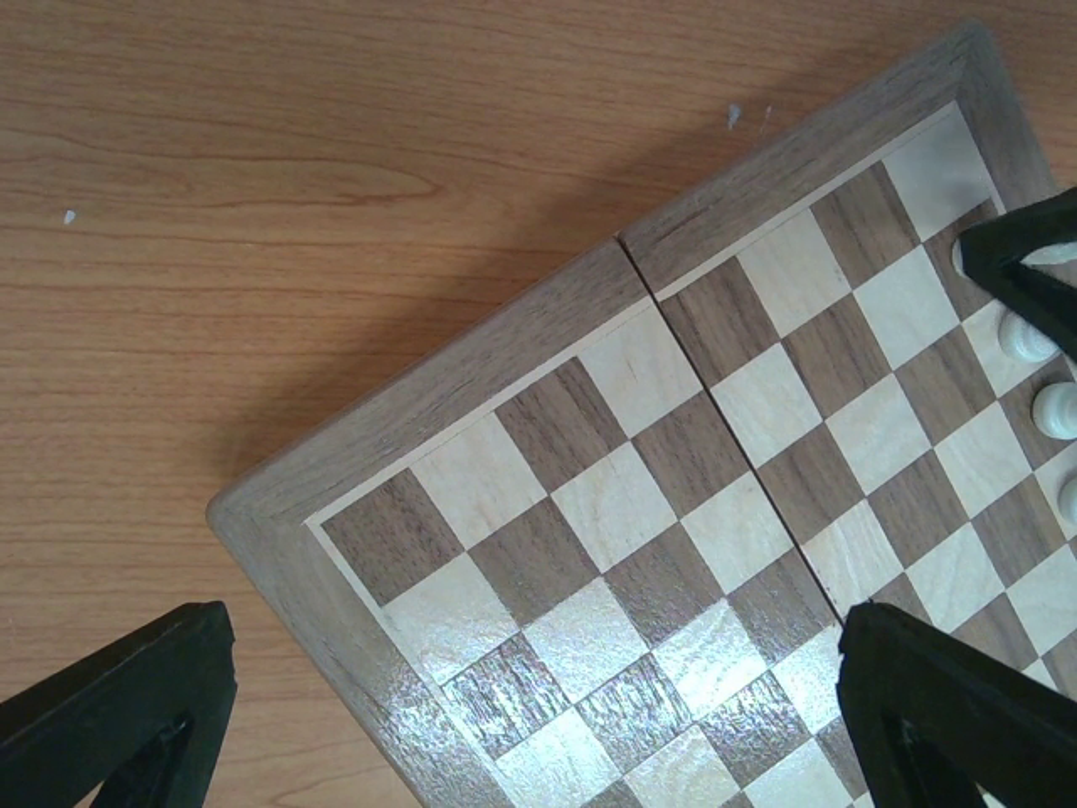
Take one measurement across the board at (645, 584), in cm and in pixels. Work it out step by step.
Actual size ≈ 24.2 cm
Edges: (381, 743), (1016, 362)
Apparent size = √((1016 − 381)² + (743 − 362)²) = 741 px
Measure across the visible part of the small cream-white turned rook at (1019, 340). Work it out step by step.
Actual size ≈ 1.9 cm
Edges: (1000, 326), (1046, 360)
Apparent size = √((1046 − 1000)² + (360 − 326)²) = 57 px
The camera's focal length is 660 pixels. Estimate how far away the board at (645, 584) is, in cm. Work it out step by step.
Distance from the camera = focal length × actual size / apparent size = 660 × 24.2 / 741 = 21.6 cm
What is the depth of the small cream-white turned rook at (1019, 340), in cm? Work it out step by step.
Distance from the camera = focal length × actual size / apparent size = 660 × 1.9 / 57 = 22.0 cm
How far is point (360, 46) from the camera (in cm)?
20.3
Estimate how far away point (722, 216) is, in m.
0.200
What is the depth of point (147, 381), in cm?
20.0
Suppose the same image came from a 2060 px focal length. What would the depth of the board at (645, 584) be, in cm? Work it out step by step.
Distance from the camera = focal length × actual size / apparent size = 2060 × 24.2 / 741 = 67.3 cm
